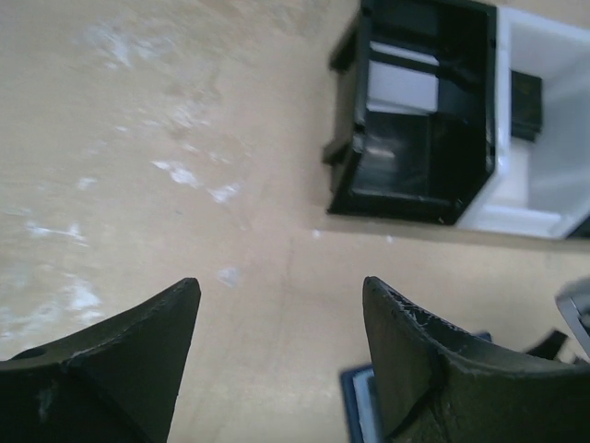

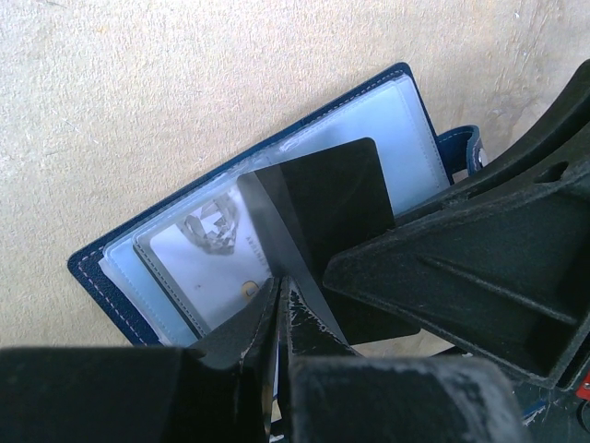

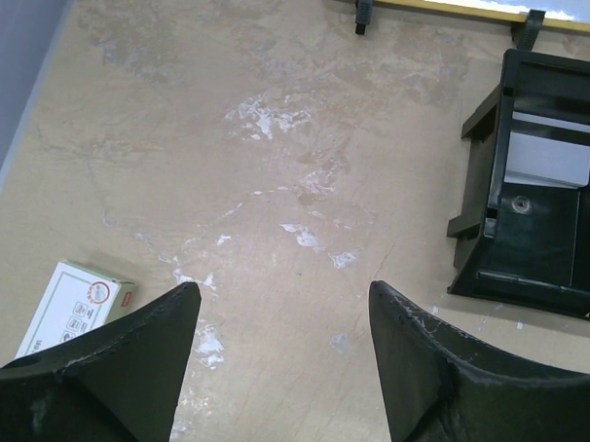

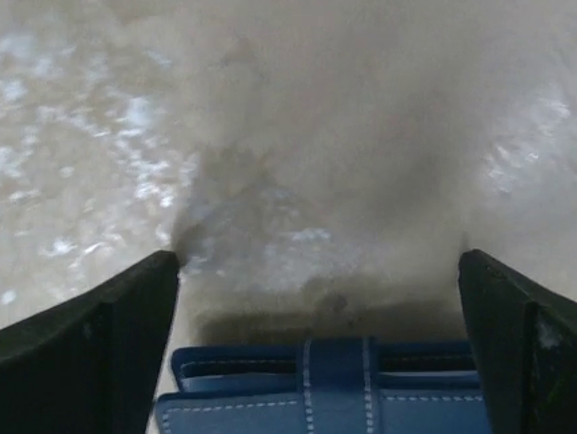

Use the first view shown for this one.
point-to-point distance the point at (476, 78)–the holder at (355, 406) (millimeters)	300
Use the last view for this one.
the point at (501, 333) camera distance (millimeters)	116
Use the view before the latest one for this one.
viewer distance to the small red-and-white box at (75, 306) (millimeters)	299
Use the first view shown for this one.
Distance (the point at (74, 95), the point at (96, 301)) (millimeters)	163
